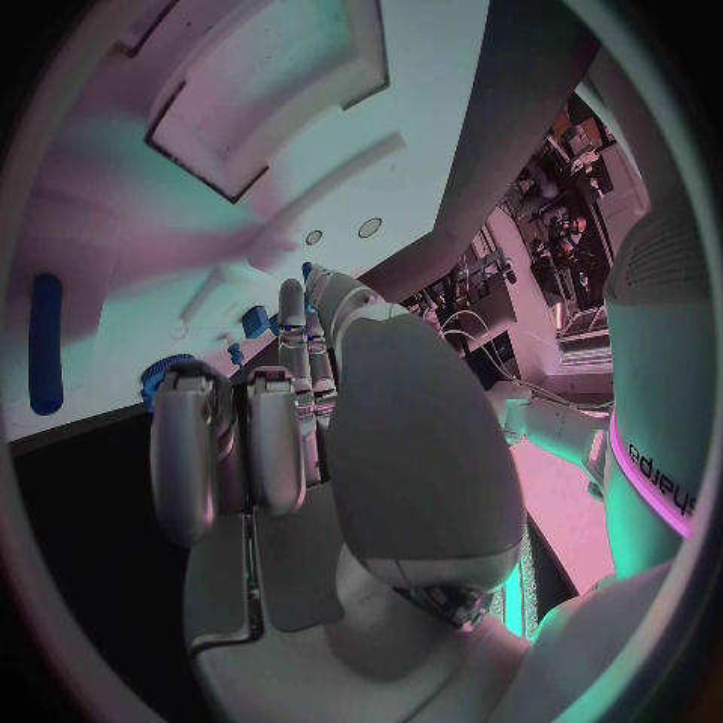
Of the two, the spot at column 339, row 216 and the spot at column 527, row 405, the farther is the spot at column 527, row 405.
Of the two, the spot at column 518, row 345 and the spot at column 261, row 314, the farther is the spot at column 518, row 345.
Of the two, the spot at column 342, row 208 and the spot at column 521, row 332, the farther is the spot at column 521, row 332.
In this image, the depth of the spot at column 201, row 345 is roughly 17 cm.
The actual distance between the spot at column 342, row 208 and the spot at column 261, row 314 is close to 10 cm.
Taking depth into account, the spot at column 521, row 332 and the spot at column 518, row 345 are 17 cm apart.
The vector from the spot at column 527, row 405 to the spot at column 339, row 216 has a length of 50 cm.
